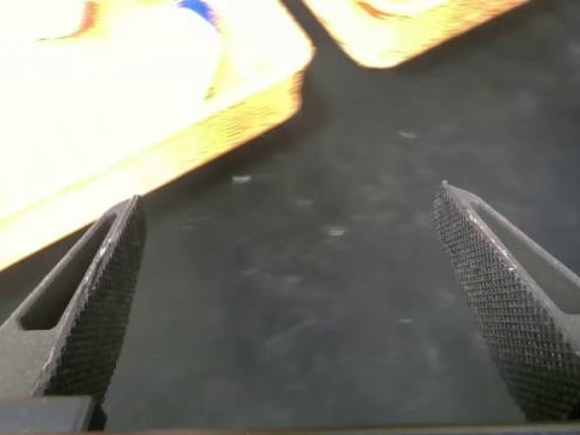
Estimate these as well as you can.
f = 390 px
how far is point (256, 274) from point (85, 137) in real life
Roughly is fine. Use a full sentence.
A string stretched from point (85, 137) to point (256, 274) would measure 8 in.

Give me the range from the camera to point (243, 410). Roughly is fine. Use a full sentence.
The distance from the camera to point (243, 410) is 11 in.

how about point (85, 137), is it farther than 18 in from the camera
(yes/no)
No.

